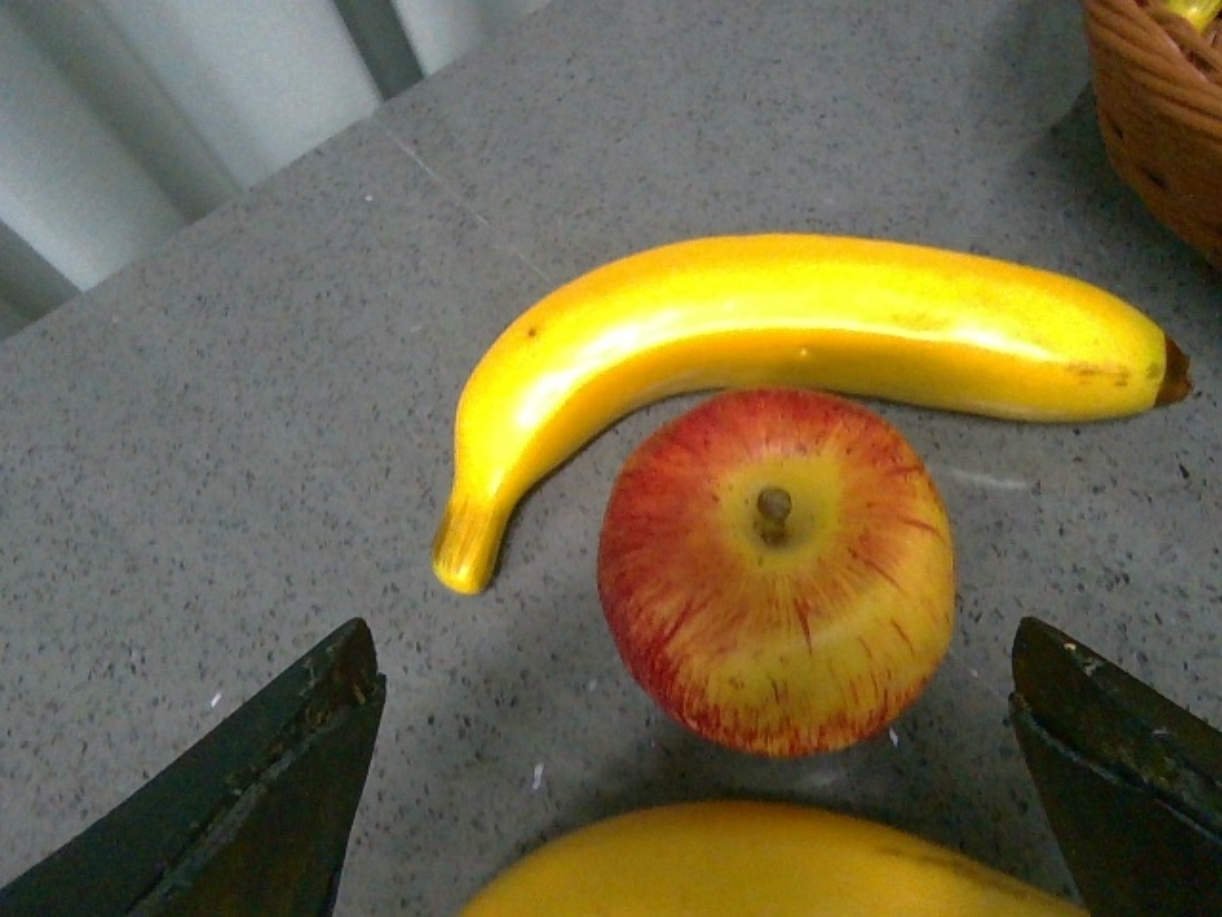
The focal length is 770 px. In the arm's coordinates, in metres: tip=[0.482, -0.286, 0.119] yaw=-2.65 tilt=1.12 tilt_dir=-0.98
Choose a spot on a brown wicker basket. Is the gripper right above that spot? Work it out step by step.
Brown wicker basket: at (1156, 67)
Where the gripper would land: (700, 709)
Gap right in the image ~ 0.115 m
Gap up in the image ~ 0.137 m
Image right, in the arm's axes = (cos(yaw), sin(yaw)) = (cos(-2.65), sin(-2.65)) = (-0.882, -0.472)
Image up, in the arm's axes = (-sin(yaw), cos(yaw)) = (0.472, -0.882)
Move = gap right * image right + gap up * image up = 0.115 * (-0.882, -0.472) + 0.137 * (0.472, -0.882) = (-0.037, -0.175) m
Target = tip + move = (0.482, -0.286) + (-0.037, -0.175) = (0.445, -0.461) m
Length of the move = sqrt((-0.037)**2 + (-0.175)**2) = 0.179 m
Lined up (within 0.02 m)? 0.179 >= 0.02, so no
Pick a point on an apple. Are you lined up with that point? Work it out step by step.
Apple: at (778, 554)
Where the gripper would land: (700, 709)
Gap right in the image ~ 0.016 m
Gap up in the image ~ 0.023 m
Image right, in the arm's axes = (cos(yaw), sin(yaw)) = (cos(-2.65), sin(-2.65)) = (-0.882, -0.472)
Image up, in the arm's axes = (-sin(yaw), cos(yaw)) = (0.472, -0.882)
Move = gap right * image right + gap up * image up = 0.016 * (-0.882, -0.472) + 0.023 * (0.472, -0.882) = (-0.003, -0.028) m
Target = tip + move = (0.482, -0.286) + (-0.003, -0.028) = (0.479, -0.314) m
Length of the move = sqrt((-0.003)**2 + (-0.028)**2) = 0.028 m
Lined up (within 0.02 m)? 0.028 >= 0.02, so no
